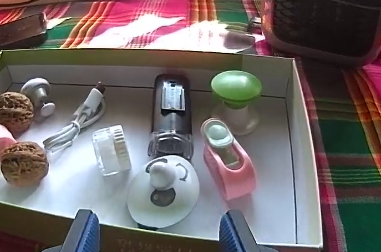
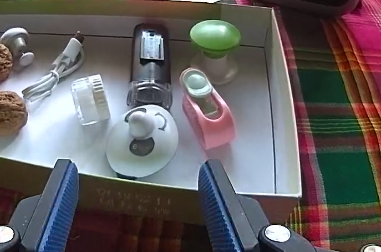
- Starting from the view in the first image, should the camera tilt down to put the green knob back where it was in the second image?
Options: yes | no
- yes
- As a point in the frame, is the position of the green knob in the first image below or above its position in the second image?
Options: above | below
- below
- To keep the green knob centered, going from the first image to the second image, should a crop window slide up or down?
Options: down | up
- up
